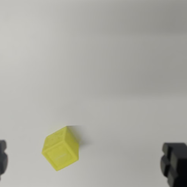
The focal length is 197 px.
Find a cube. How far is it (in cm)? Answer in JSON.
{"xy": [60, 148], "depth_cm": 38.7}
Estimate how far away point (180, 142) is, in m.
0.454
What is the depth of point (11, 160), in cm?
45.2
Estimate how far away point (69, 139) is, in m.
0.406
